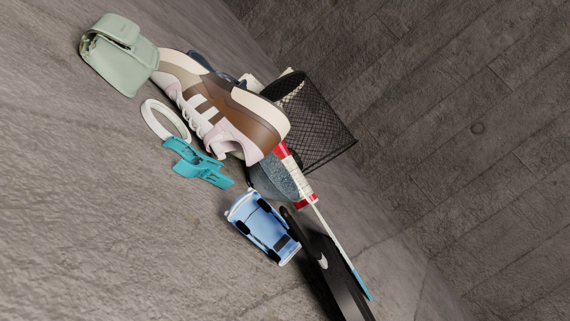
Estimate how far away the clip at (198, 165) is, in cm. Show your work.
Edge pixels: (162, 144), (231, 185)
True span across the view ~ 12.4 cm
Span in pixels = sqrt((231 - 162)**2 + (185 - 144)**2) = 80 px
Focal length ~ 410 px
Depth = focal length * true span / span in pixels = 410 * 12.4 / 80 = 63.5 cm
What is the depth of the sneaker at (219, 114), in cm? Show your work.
Edge pixels: (151, 74), (278, 143)
True span across the view ~ 25.0 cm
Span in pixels = sqrt((278 - 151)**2 + (143 - 74)**2) = 145 px
Depth = focal length * true span / span in pixels = 410 * 25.0 / 145 = 70.7 cm
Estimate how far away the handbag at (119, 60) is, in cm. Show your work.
Edge pixels: (90, 27), (148, 78)
True span across the view ~ 11.8 cm
Span in pixels = sqrt((148 - 90)**2 + (78 - 27)**2) = 77 px
Depth = focal length * true span / span in pixels = 410 * 11.8 / 77 = 62.8 cm
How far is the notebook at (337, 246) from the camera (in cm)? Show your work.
Edge pixels: (307, 196), (372, 299)
True span across the view ~ 25.4 cm
Span in pixels = sqrt((372 - 307)**2 + (299 - 196)**2) = 122 px
Depth = focal length * true span / span in pixels = 410 * 25.4 / 122 = 85.4 cm
